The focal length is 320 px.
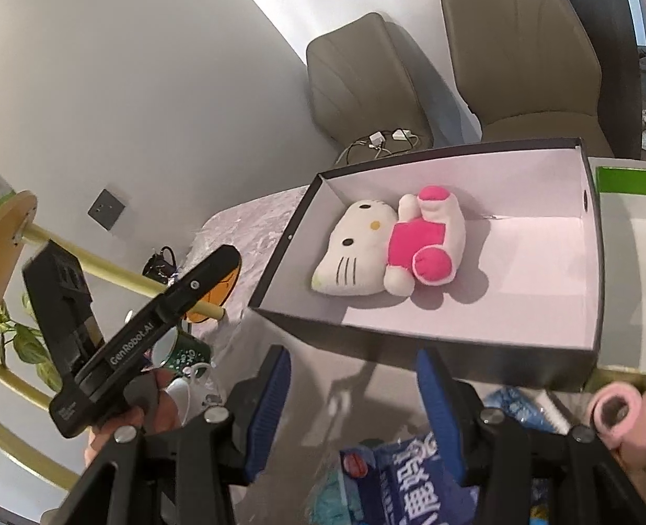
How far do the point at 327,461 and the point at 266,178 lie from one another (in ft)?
3.191

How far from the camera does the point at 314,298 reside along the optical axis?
0.402m

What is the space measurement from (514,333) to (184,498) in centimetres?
29.6

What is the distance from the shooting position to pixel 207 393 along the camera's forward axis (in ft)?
1.265

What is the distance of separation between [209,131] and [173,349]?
724mm

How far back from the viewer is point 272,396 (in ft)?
0.312

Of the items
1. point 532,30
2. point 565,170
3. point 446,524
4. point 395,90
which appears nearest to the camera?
point 446,524

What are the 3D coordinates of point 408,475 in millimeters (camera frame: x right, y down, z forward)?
(58, 153, 186)

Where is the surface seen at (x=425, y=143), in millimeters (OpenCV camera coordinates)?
(347, -417, 1022)

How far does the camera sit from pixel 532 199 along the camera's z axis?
0.942 feet

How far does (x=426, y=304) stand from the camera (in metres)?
0.337

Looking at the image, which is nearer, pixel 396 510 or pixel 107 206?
pixel 396 510

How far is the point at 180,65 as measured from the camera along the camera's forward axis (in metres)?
0.809

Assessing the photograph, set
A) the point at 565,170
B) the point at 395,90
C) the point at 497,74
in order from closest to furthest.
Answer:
the point at 565,170, the point at 497,74, the point at 395,90

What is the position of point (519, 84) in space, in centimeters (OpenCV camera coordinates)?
(57.6, -55.1, 72.4)

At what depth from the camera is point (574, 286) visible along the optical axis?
24.0 centimetres

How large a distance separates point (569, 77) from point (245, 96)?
3.466 ft

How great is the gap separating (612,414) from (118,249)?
984 millimetres

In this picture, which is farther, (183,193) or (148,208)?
(183,193)

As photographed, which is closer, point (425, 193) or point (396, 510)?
point (396, 510)

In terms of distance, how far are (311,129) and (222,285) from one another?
87.0cm

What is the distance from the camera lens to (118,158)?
0.720 meters

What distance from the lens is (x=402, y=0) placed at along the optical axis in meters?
0.770
